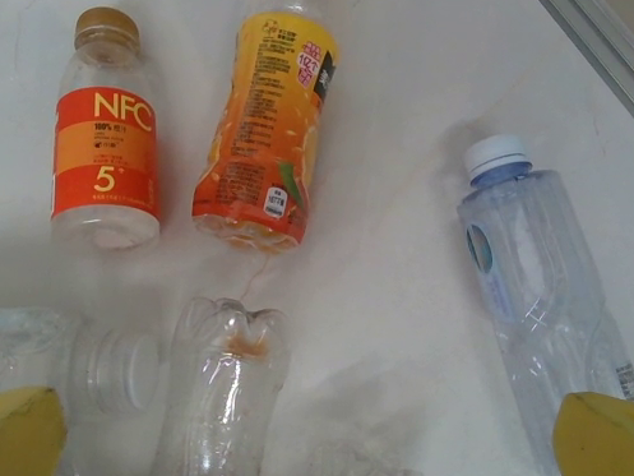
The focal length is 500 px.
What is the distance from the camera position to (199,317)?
25.7 cm

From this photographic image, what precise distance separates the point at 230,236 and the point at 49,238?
0.437 ft

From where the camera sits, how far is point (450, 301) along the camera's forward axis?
0.294m

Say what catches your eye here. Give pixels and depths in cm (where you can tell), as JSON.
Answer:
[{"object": "NFC bottle", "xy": [106, 141], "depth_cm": 27.2}, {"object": "clear bottle", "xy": [540, 300]}, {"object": "orange bottle", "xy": [268, 121], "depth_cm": 26.6}]

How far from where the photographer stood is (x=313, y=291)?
0.301 metres

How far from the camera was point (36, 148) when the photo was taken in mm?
339

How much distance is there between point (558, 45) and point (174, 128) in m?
0.260

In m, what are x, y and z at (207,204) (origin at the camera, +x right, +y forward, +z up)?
(-0.057, 0.258, 0.017)

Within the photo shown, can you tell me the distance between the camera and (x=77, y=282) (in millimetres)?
312

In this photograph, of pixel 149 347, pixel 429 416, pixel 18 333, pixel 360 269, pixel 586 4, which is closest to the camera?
pixel 18 333

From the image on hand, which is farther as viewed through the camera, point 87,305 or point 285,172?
point 87,305

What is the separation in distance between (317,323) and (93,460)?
0.495 ft

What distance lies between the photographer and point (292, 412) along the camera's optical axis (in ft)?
0.931

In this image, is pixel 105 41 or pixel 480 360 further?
pixel 105 41

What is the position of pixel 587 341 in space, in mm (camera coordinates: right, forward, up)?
(126, 236, -48)

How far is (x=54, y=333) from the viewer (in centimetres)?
23.3

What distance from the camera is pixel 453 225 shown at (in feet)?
1.003

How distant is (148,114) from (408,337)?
20.4cm
